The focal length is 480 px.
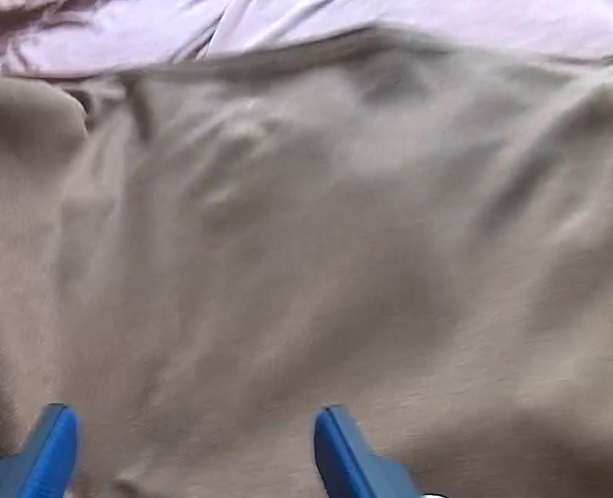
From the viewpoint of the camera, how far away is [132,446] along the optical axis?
7.36 inches

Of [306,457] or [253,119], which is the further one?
[253,119]

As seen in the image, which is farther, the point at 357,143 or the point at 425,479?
the point at 357,143

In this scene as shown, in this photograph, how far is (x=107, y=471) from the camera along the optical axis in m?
0.18

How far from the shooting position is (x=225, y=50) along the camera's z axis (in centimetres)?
40.0

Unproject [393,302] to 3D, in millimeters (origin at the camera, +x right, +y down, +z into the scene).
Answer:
(38, 22, 214)

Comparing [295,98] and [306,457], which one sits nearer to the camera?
[306,457]

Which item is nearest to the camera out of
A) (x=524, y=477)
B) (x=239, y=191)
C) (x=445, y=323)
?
(x=524, y=477)

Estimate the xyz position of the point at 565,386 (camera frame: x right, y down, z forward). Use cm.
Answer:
(10.4, 5.0, 17.3)

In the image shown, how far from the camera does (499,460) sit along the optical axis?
16.1 cm

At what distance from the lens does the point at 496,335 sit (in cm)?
19.4

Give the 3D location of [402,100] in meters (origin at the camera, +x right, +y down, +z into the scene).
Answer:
(0.061, -0.091, 0.295)

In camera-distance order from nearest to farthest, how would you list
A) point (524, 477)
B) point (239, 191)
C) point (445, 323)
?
point (524, 477), point (445, 323), point (239, 191)

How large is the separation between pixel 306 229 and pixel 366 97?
0.355 feet

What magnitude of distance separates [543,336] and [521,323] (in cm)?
1.1

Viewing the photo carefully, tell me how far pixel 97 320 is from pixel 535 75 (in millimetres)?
306

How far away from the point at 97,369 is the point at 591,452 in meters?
0.21

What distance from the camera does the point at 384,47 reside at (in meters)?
0.32

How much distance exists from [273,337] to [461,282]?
8.6cm

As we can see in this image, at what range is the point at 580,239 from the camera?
0.21m

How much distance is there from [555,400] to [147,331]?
181 mm

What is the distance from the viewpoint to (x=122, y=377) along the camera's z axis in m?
0.21

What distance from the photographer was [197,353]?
0.21 m
